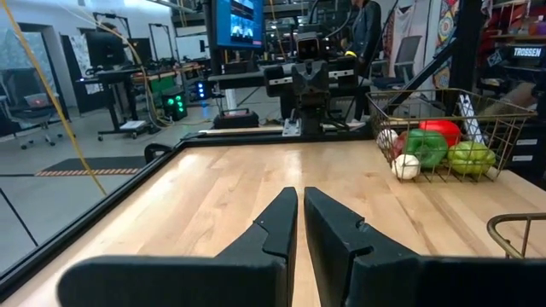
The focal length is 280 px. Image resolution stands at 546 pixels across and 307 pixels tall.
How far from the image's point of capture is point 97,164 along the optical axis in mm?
3327

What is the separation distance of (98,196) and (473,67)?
9.373 feet

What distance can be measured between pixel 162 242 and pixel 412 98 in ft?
2.246

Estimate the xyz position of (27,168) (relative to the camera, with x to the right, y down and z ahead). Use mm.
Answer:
(-3035, 149, 3353)

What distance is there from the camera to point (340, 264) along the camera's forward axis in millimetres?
67

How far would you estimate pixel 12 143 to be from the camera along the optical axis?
14.704 ft

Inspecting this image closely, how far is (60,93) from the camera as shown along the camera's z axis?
5.288 metres

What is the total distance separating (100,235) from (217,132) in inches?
19.73

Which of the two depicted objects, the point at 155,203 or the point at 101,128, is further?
the point at 101,128

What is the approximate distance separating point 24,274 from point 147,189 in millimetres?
237

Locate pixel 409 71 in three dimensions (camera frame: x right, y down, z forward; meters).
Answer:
(1.794, -1.132, 3.652)

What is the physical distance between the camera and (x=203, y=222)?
1.419ft

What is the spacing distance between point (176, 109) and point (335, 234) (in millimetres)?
5669

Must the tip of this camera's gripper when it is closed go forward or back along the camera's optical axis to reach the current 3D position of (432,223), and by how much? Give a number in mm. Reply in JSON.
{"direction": "forward", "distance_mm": 275}

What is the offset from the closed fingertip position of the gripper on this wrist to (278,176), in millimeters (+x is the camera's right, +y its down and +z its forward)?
(-3, 23, 456)

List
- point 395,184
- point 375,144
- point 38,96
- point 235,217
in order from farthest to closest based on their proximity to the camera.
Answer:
point 38,96 > point 375,144 > point 395,184 > point 235,217

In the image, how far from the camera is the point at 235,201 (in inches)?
19.11

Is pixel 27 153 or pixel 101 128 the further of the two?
pixel 101 128

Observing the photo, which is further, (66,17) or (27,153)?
(66,17)

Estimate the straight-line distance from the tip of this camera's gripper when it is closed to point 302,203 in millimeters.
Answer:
359

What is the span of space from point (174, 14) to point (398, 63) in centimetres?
456.1

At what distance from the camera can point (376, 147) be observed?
0.679m

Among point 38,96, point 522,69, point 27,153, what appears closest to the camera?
point 522,69

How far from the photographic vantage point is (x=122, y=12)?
17.110 ft

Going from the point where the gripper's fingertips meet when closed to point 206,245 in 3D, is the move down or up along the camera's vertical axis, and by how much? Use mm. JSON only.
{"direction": "down", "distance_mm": 103}

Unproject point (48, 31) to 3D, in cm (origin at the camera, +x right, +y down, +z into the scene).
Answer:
(-416.6, -228.4, 502.0)

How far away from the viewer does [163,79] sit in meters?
5.285
